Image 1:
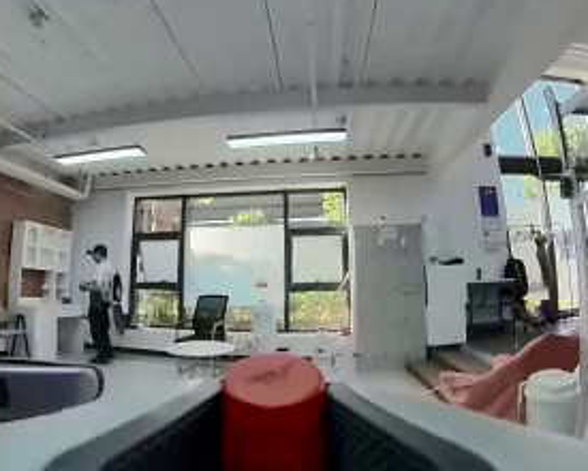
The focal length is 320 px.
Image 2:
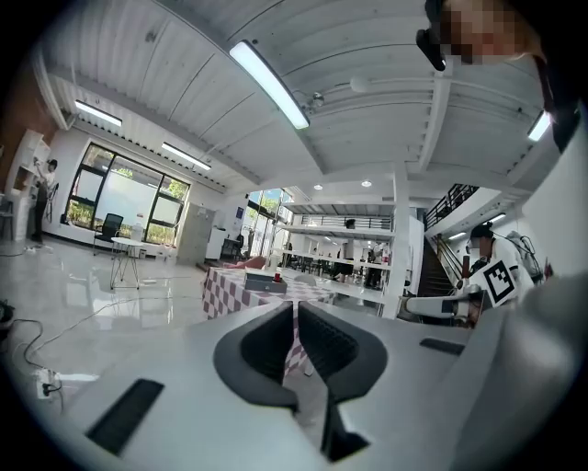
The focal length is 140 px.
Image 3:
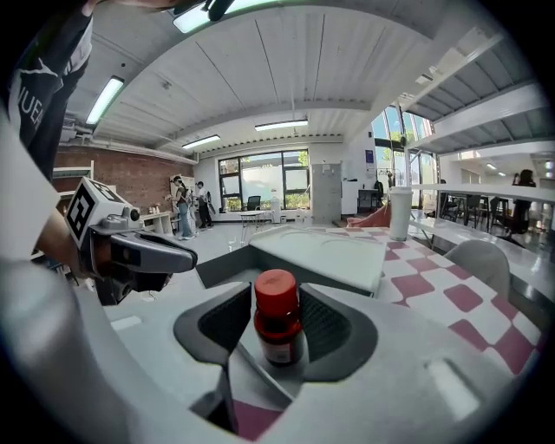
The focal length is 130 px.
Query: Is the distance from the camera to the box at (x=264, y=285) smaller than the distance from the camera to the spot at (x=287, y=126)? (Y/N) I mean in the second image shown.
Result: Y
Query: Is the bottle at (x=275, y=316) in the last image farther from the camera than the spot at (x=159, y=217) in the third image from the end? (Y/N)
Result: N
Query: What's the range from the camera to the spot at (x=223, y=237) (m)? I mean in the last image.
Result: 3.22
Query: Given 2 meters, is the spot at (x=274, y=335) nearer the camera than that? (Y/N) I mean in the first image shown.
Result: N
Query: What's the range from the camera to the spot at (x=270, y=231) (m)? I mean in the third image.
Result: 0.32
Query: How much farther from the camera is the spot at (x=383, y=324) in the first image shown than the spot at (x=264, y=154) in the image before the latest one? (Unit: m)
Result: 1.29
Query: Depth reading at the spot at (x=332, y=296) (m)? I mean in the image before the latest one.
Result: 0.94
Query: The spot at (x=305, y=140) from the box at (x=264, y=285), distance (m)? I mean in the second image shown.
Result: 2.28
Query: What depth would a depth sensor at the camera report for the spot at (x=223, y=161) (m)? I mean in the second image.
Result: 2.82
